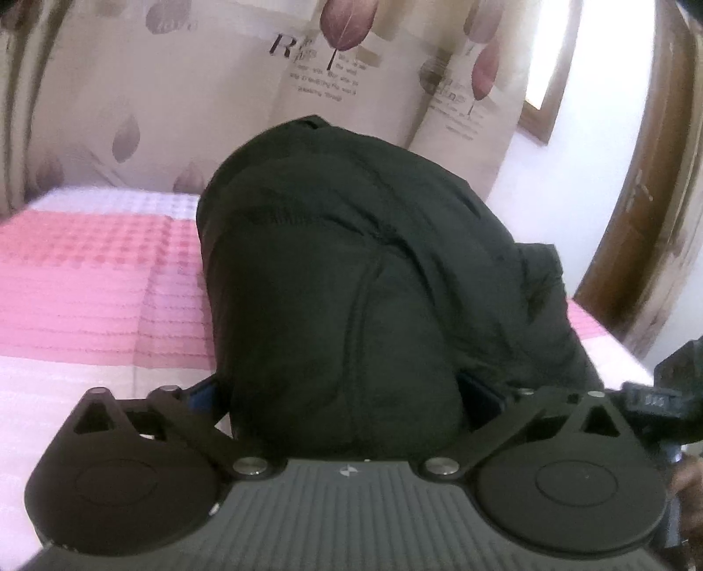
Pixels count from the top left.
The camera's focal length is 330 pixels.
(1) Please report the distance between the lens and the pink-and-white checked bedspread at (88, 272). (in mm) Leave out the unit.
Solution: 253
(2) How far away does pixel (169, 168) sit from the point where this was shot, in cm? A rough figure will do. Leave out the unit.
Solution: 48
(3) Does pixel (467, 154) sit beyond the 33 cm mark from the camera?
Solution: yes
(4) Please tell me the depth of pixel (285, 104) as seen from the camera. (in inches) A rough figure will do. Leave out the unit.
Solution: 17
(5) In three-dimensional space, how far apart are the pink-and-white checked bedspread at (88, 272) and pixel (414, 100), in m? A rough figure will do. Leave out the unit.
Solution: 0.56
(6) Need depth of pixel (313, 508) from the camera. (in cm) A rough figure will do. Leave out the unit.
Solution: 5
